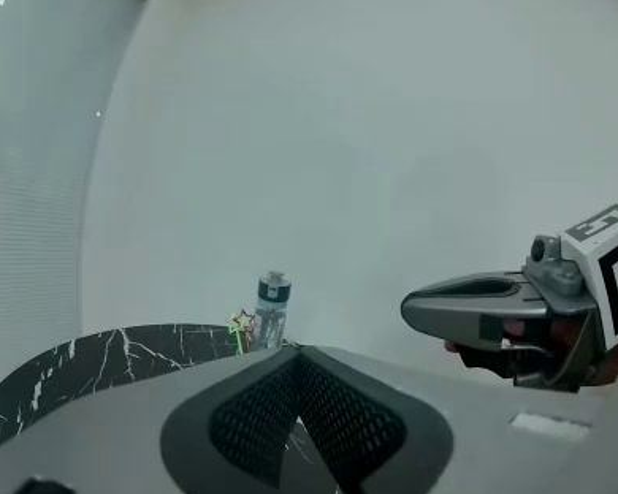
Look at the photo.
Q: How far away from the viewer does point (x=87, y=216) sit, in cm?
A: Looks like 96.0cm.
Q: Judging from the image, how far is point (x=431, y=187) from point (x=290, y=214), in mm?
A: Looks like 458mm.
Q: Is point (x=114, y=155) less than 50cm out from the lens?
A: No.
